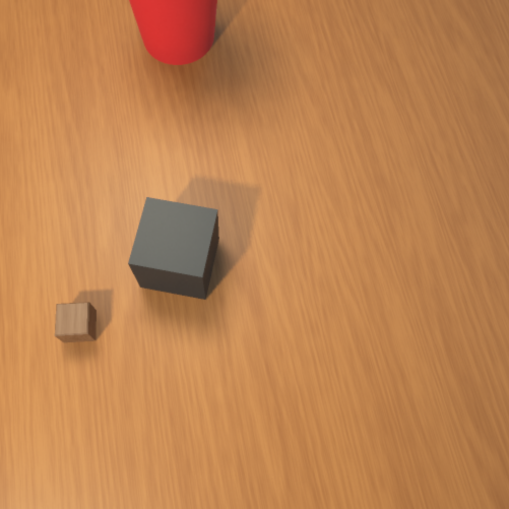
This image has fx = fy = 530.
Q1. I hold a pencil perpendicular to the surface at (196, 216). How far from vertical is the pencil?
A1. 0 degrees

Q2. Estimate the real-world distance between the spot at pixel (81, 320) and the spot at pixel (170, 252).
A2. 6.0 cm

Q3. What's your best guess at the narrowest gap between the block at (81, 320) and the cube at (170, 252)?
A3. 2.8 cm

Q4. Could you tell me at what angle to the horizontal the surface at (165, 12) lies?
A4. 84 degrees

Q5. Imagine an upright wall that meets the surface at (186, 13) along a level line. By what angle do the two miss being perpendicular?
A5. 84 degrees

